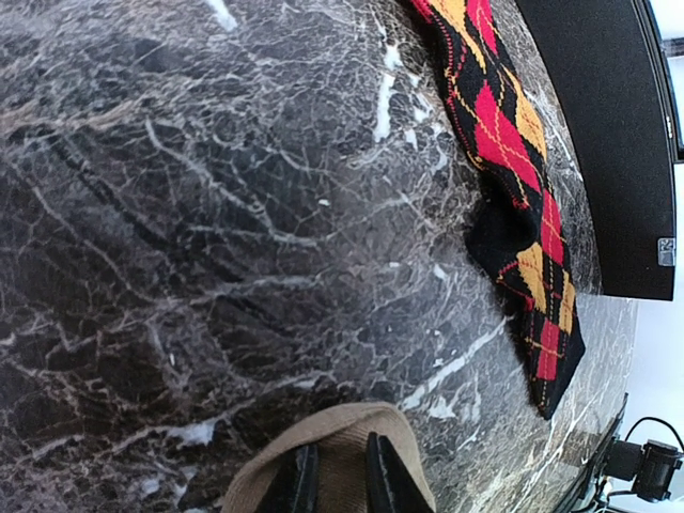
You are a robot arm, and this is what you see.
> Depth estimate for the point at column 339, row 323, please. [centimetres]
10.2 centimetres
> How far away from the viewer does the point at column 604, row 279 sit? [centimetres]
28.6 centimetres
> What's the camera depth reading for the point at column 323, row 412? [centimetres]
9.9 centimetres
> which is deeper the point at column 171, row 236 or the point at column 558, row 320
The point at column 558, row 320
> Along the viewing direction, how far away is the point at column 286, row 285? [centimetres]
9.2 centimetres
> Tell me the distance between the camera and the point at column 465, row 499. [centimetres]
15.6 centimetres
